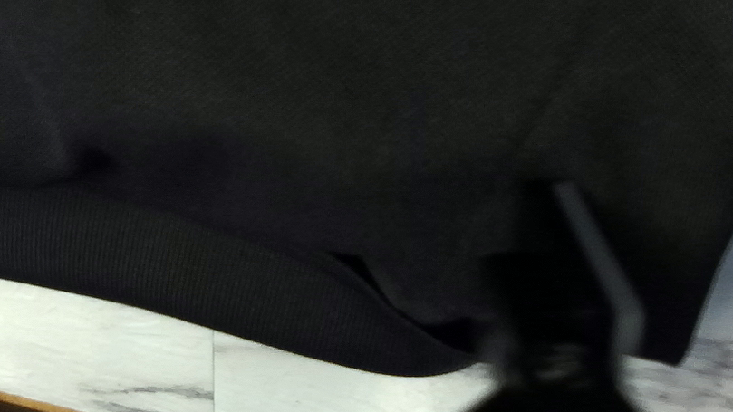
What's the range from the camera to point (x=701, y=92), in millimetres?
Roughly 152 millimetres.
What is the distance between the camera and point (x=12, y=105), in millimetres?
Roughly 171 millimetres from the viewpoint.
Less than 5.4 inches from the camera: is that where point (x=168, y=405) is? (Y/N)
N
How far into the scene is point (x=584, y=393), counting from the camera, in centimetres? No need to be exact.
It's 11 centimetres away.
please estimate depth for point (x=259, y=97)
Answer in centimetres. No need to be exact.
Looks like 16 centimetres.
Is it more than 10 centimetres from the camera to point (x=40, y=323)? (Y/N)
Y
